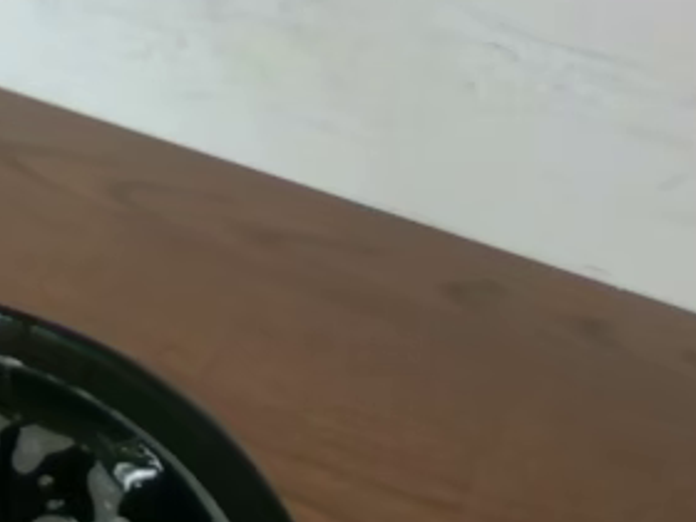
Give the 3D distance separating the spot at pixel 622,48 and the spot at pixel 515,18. approximately 73 mm
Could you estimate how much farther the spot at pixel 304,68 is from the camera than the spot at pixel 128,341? approximately 192 mm
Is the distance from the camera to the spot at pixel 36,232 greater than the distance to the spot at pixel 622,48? no
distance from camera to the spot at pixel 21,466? approximately 303 mm
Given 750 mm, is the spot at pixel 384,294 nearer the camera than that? yes
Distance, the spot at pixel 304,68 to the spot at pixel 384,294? approximately 188 mm
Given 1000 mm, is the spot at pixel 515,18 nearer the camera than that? yes
